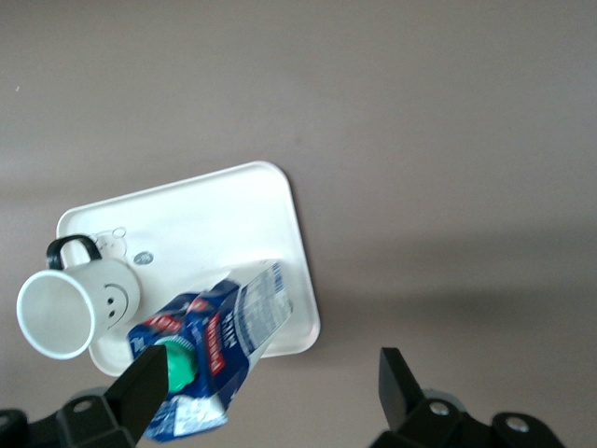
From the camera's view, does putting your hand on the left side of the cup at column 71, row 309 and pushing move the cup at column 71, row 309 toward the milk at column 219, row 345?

yes

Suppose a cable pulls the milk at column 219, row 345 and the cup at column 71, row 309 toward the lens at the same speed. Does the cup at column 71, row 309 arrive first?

no

